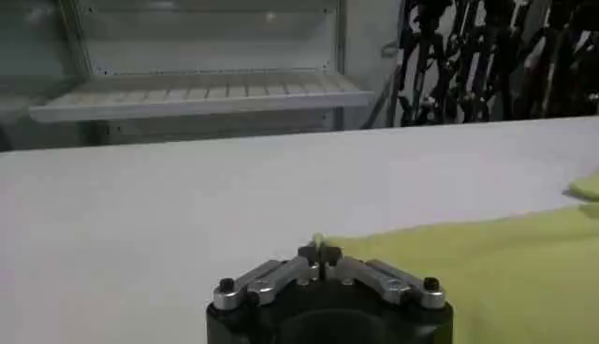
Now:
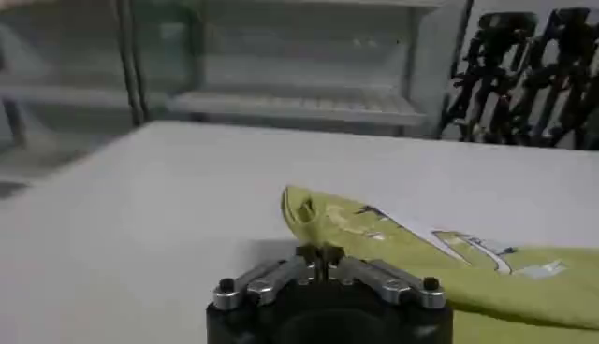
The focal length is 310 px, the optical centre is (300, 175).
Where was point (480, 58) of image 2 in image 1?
[415, 23]
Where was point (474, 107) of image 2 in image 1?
[415, 78]
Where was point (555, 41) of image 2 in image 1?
[482, 2]
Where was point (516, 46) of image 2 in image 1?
[452, 8]
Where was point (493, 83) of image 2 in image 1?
[430, 50]
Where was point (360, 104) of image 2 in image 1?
[296, 86]
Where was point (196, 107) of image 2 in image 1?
[80, 113]
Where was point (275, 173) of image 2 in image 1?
[217, 229]
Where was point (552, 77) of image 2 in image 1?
[481, 39]
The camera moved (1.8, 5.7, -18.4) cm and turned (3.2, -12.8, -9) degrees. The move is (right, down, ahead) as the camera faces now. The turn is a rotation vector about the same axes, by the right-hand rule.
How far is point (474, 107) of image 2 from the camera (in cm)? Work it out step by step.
In image 1: (415, 78)
Lens distortion: small
Corrected for the turn = (415, 78) rotated by (-3.2, 12.8, 9) degrees = (514, 113)
Parallax in x = 514 - 474 = 40 px
Pixels from centre = 514 - 300 = 214 px
Depth = (focal length · move right - pixels from centre · move ahead) / parallax = (310 · 1.8 - 214 · (-18.4)) / 40 = (558 - (-3937.6)) / 40 = 4495.6 / 40 = 112.4 cm
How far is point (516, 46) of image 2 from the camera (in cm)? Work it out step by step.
In image 1: (452, 8)
Lens distortion: small
Corrected for the turn = (452, 8) rotated by (-3.2, 12.8, 9) degrees = (572, 40)
Parallax in x = 572 - 516 = 56 px
Pixels from centre = 572 - 300 = 272 px
Depth = (focal length · move right - pixels from centre · move ahead) / parallax = (310 · 1.8 - 272 · (-18.4)) / 56 = (558 - (-5004.8)) / 56 = 5562.8 / 56 = 99.3 cm
